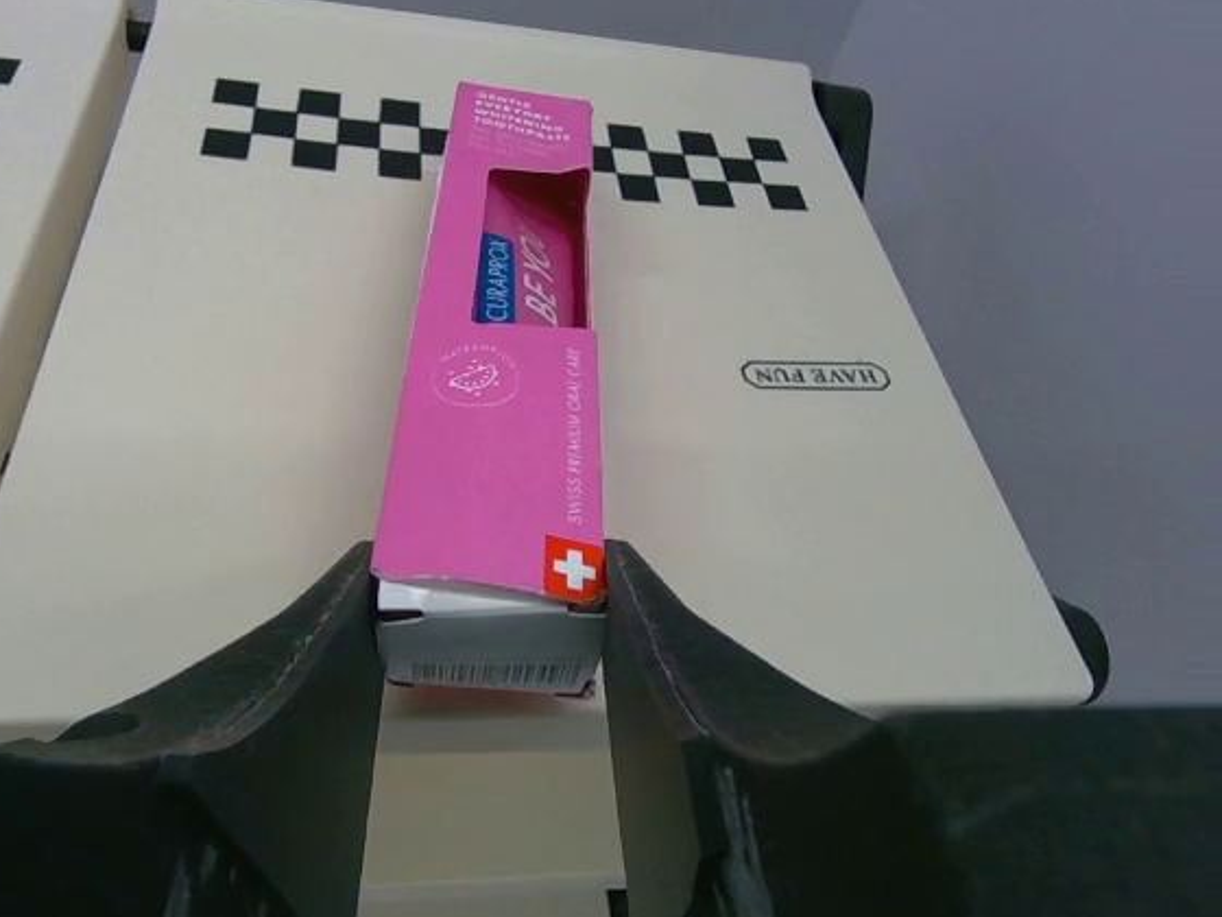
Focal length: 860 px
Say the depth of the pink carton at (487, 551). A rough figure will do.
5 inches
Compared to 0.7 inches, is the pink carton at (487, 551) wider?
yes
